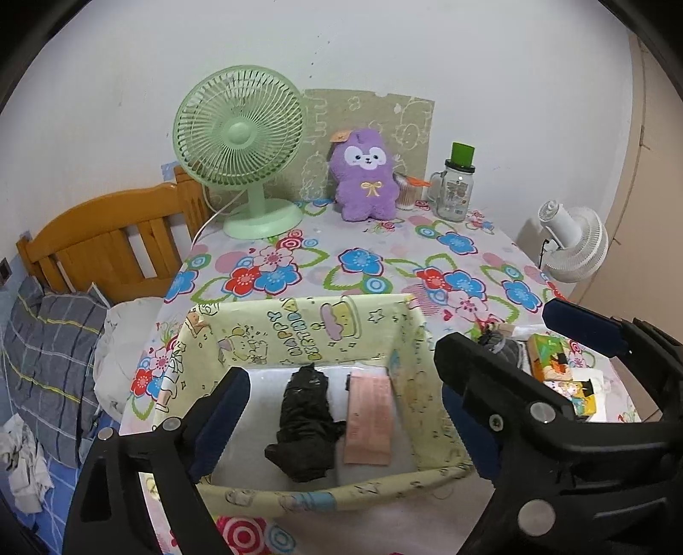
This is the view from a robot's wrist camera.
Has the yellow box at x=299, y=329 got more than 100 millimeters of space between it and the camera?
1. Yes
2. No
1

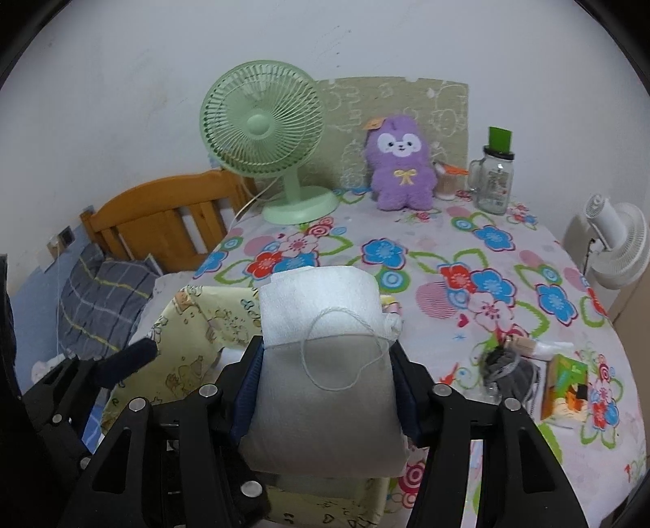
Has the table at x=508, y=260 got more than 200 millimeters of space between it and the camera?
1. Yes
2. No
1

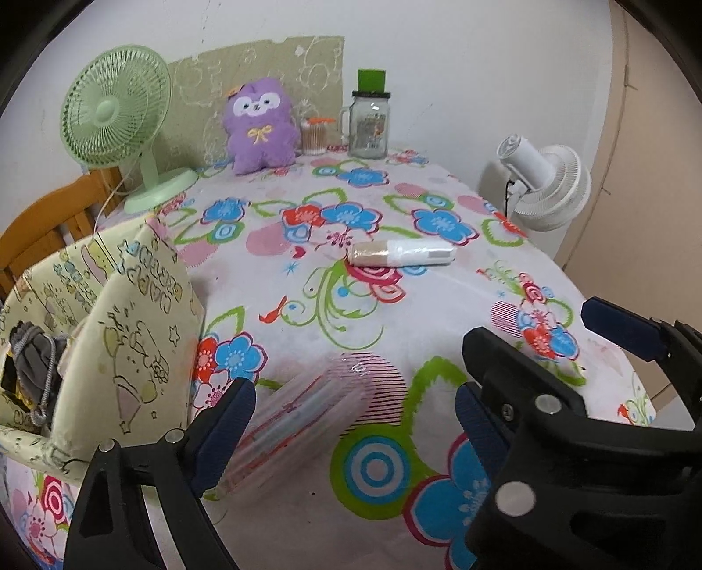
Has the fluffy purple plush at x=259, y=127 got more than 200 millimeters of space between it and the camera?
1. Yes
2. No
1

